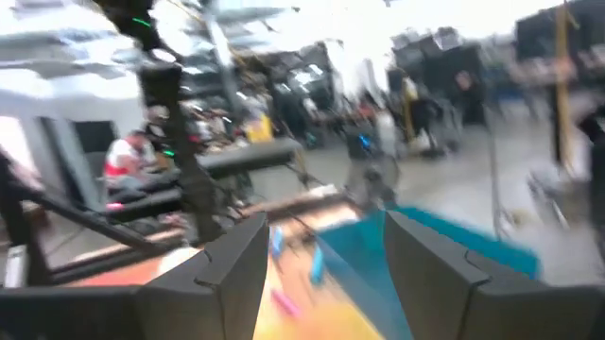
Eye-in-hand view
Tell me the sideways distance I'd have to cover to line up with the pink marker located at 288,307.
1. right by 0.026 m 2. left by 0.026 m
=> 2. left by 0.026 m
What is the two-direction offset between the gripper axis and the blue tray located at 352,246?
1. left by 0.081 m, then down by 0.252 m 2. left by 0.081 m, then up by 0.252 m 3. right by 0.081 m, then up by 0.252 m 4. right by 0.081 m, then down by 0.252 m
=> 4. right by 0.081 m, then down by 0.252 m
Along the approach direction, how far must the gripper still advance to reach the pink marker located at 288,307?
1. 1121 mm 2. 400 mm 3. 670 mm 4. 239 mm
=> 4. 239 mm
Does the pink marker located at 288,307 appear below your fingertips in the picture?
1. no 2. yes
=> 2. yes
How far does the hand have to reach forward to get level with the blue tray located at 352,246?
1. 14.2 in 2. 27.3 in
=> 1. 14.2 in
